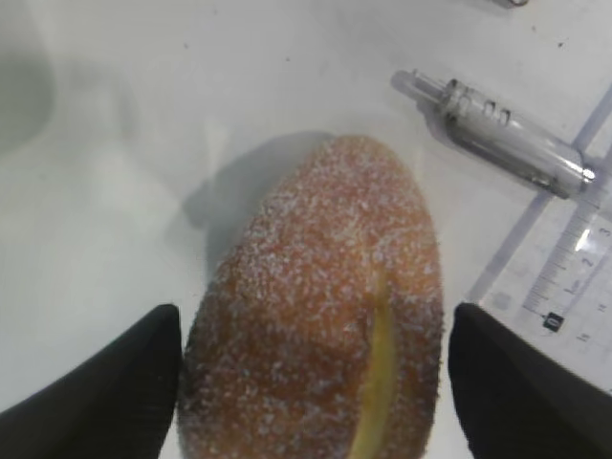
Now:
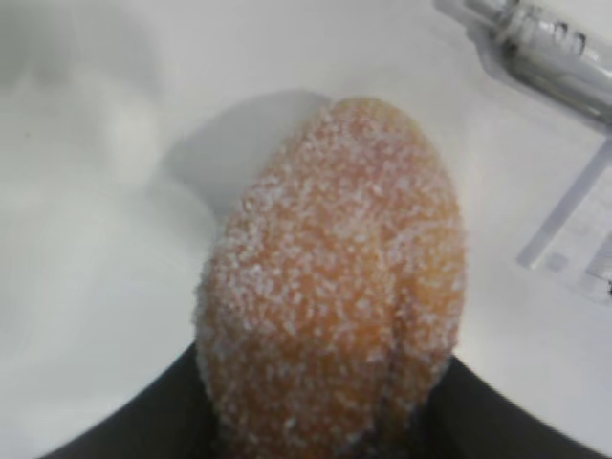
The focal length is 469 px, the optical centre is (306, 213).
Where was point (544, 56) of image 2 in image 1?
[477, 127]
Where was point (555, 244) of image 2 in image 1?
[498, 283]
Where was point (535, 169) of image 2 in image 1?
[478, 218]
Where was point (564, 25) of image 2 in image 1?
[493, 103]
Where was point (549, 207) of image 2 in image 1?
[491, 250]
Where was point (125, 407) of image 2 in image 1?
on the gripper
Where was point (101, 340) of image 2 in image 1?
hidden
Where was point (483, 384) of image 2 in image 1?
on the gripper
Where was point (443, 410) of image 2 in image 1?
on the gripper
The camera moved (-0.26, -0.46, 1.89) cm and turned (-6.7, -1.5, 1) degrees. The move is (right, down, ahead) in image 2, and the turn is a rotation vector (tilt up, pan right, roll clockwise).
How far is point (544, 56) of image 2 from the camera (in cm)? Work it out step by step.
In image 1: (477, 127)
Lens distortion: small
Corrected for the turn = (477, 127) rotated by (6.7, 1.5, -1) degrees = (494, 64)
Disparity in x = 494 - 544 = -50 px
Pixels from centre = 494 - 306 = 188 px
Depth = (focal length · move right - pixels from centre · move ahead) / disparity = (469 · (-0.26) - 188 · 1.89) / (-50) = (-121.94 - 355.32) / (-50) = -477.26 / (-50) = 9.5 cm
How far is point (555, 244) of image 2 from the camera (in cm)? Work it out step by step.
In image 1: (498, 283)
Lens distortion: small
Corrected for the turn = (498, 283) rotated by (6.7, 1.5, -1) degrees = (511, 225)
Disparity in x = 511 - 555 = -44 px
Pixels from centre = 511 - 306 = 205 px
Depth = (focal length · move right - pixels from centre · move ahead) / disparity = (469 · (-0.26) - 205 · 1.89) / (-44) = (-121.94 - 387.45) / (-44) = -509.39 / (-44) = 11.6 cm
